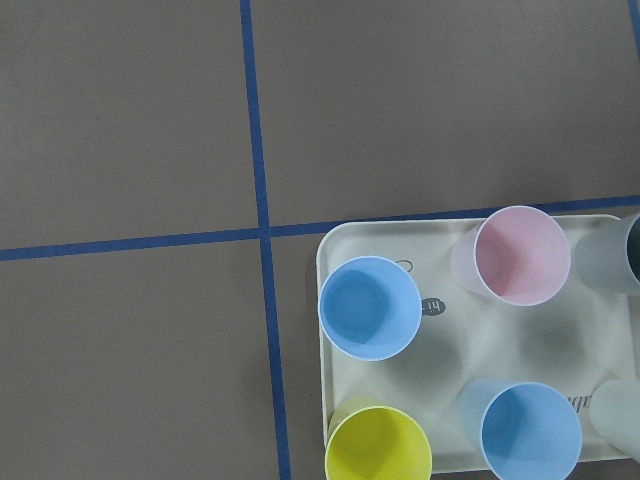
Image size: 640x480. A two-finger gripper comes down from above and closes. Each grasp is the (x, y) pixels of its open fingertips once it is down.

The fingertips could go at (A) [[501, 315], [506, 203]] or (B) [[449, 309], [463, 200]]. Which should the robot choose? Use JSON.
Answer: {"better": "A", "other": "slips"}

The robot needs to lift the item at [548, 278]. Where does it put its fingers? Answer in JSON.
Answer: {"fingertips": [[491, 204], [520, 314]]}

